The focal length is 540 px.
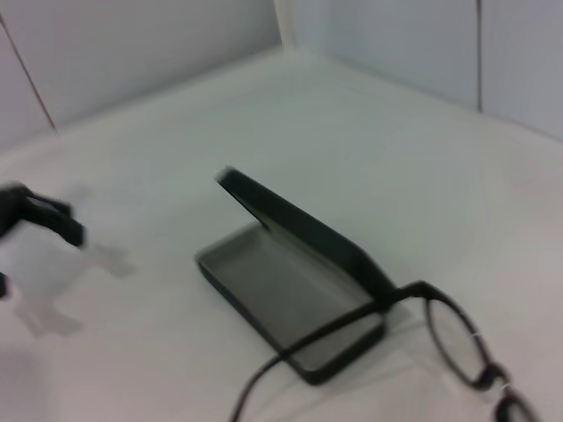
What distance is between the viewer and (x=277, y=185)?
535mm

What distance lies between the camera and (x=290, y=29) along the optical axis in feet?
2.76

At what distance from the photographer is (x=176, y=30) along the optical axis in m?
0.78

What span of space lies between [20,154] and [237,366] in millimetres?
504

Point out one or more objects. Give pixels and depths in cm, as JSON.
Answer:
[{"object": "case", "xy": [295, 286], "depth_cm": 40.3}]

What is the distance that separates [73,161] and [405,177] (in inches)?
16.00

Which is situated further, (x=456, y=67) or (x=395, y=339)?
(x=456, y=67)

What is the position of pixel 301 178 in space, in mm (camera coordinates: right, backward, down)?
(20, -535, -32)

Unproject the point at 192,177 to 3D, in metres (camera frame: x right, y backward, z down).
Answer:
(-0.096, -0.583, -0.036)

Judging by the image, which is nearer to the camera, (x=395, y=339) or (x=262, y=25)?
(x=395, y=339)

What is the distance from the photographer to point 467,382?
1.043 ft

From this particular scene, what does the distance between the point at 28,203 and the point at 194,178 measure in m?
0.18

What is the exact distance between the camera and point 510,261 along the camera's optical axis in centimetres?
38.8

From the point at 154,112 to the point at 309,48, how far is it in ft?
0.84

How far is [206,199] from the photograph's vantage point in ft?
1.78

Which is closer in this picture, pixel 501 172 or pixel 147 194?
pixel 501 172

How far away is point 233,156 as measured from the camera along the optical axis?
602 mm

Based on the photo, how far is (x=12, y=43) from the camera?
2.221 ft
